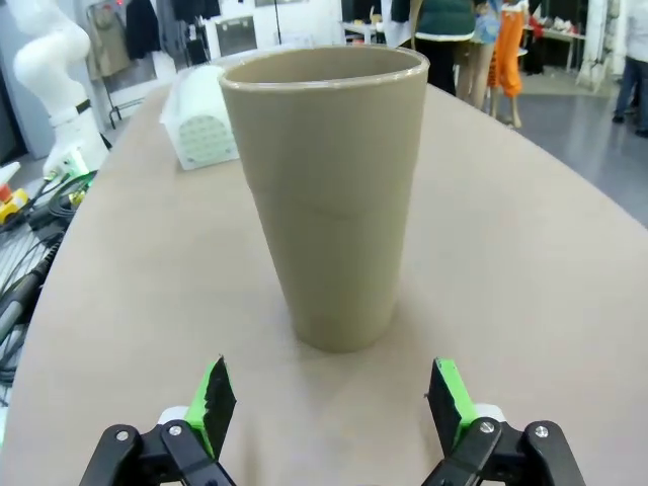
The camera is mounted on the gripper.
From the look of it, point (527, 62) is 3.753 m from the camera.
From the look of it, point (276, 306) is 0.252 m from the camera.
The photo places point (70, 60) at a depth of 0.621 m.
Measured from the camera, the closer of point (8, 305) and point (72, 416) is point (72, 416).
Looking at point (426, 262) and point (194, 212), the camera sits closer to point (426, 262).
